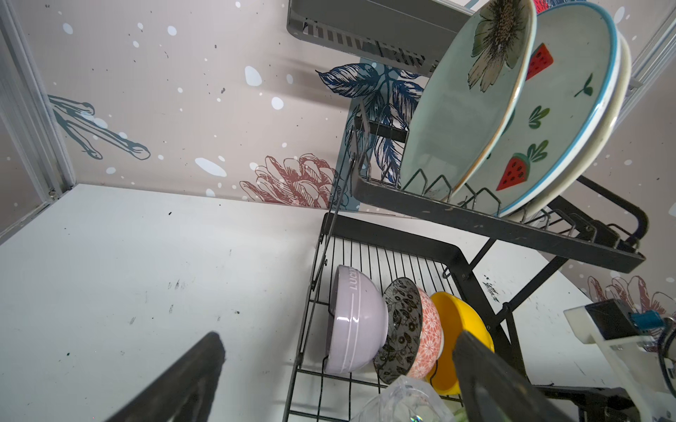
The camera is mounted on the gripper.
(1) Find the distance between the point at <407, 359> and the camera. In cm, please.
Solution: Approximately 25.3 cm.
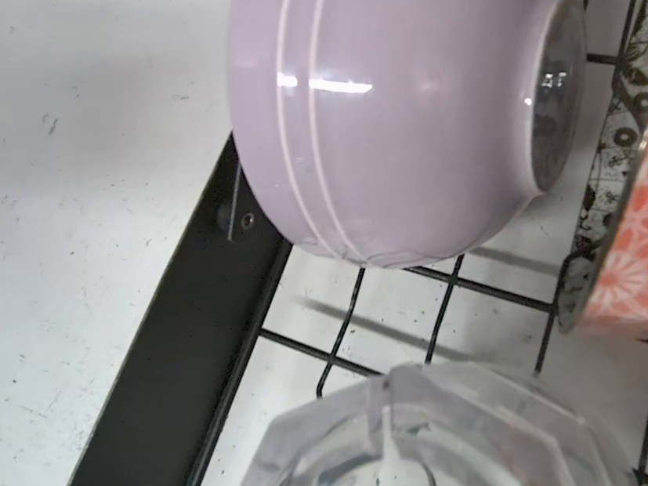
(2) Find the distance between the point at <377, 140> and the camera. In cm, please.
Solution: Approximately 11.7 cm.
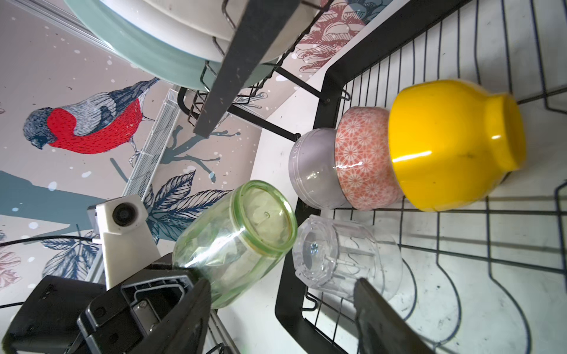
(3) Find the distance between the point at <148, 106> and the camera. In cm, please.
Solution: Approximately 71.3 cm.
